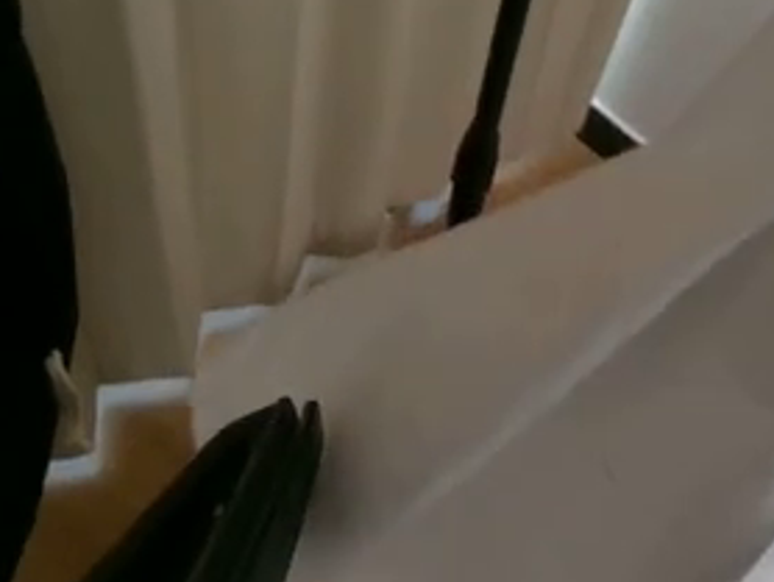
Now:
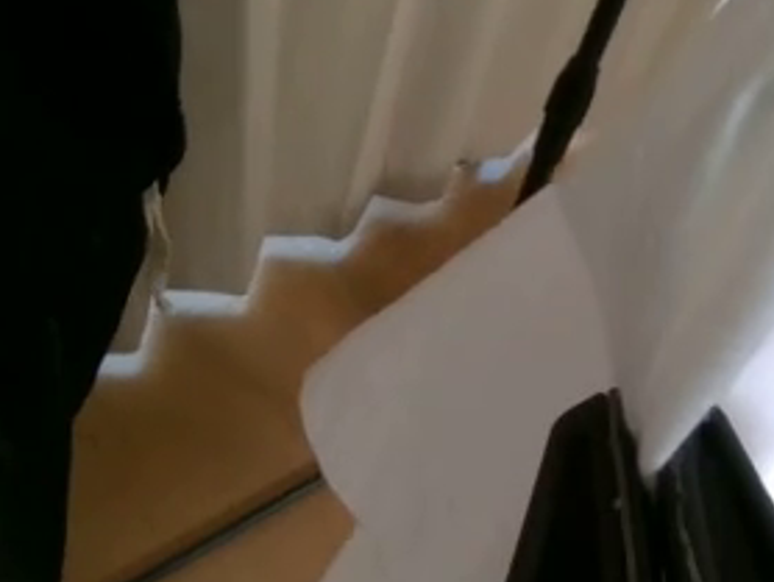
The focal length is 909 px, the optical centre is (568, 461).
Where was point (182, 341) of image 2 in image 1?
[135, 431]
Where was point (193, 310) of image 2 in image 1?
[140, 398]
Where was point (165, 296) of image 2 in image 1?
[108, 391]
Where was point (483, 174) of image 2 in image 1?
[415, 216]
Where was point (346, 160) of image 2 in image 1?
[272, 228]
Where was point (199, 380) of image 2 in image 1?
[156, 469]
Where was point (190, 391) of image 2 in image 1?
[149, 482]
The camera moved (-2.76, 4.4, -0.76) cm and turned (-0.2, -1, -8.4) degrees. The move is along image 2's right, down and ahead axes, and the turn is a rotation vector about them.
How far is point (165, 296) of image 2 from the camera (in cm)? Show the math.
Same point in image 1: (108, 391)
Lens distortion: small
Without the rotation = (108, 391) rotated by (0.2, 1, 8.4) degrees = (143, 324)
Shift in y = 324 - 296 = 28 px
Pixels from centre = 324 - 461 = -137 px
Depth = (focal length * move down - pixels from centre * move ahead) / shift = (909 * 4.4 - (-137) * (-0.76)) / 28 = (3999.6 - 104.12) / 28 = 3895.48 / 28 = 139.1 cm
